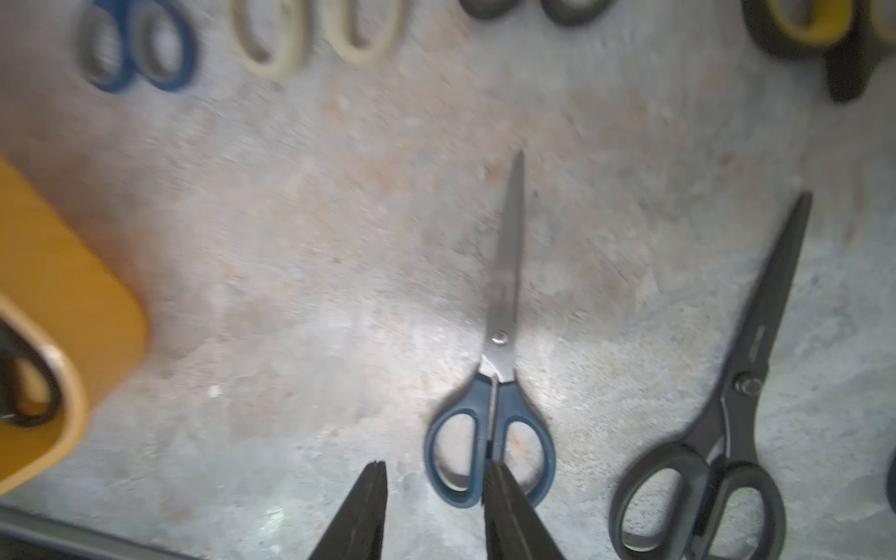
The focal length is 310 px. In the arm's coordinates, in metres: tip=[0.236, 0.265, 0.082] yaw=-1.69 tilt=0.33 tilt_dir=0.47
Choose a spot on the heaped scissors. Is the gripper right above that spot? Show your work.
Heaped scissors: pixel (493, 416)
Going straight down, the gripper lands at: (464, 368)
Gap right in the image ~ 0.016 m
Gap up in the image ~ -0.021 m
Image right, in the arm's axes = (cos(yaw), sin(yaw)) = (cos(-1.69), sin(-1.69)) = (-0.119, -0.993)
Image up, in the arm's axes = (-sin(yaw), cos(yaw)) = (0.993, -0.119)
Move = gap right * image right + gap up * image up = 0.016 * (-0.119, -0.993) + (-0.021) * (0.993, -0.119) = (-0.023, -0.013) m
Target = tip + move = (0.236, 0.265) + (-0.023, -0.013) = (0.213, 0.252) m
Length of the move = sqrt((-0.023)**2 + (-0.013)**2) = 0.026 m
Lined up (within 0.02 m)? 0.026 >= 0.02, so no
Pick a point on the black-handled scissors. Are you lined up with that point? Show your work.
Black-handled scissors: pixel (726, 421)
Going straight down, the gripper lands at: (464, 368)
Gap right in the image ~ 0.118 m
Gap up in the image ~ -0.011 m
Image right, in the arm's axes = (cos(yaw), sin(yaw)) = (cos(-1.69), sin(-1.69)) = (-0.119, -0.993)
Image up, in the arm's axes = (-sin(yaw), cos(yaw)) = (0.993, -0.119)
Move = gap right * image right + gap up * image up = 0.118 * (-0.119, -0.993) + (-0.011) * (0.993, -0.119) = (-0.025, -0.116) m
Target = tip + move = (0.236, 0.265) + (-0.025, -0.116) = (0.211, 0.149) m
Length of the move = sqrt((-0.025)**2 + (-0.116)**2) = 0.119 m
Lined up (within 0.02 m)? 0.119 >= 0.02, so no
